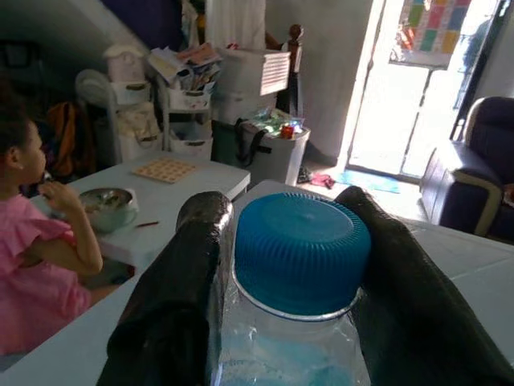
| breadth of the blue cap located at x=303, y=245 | 2.8 centimetres. |
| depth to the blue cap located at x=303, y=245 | 6.6 centimetres. |
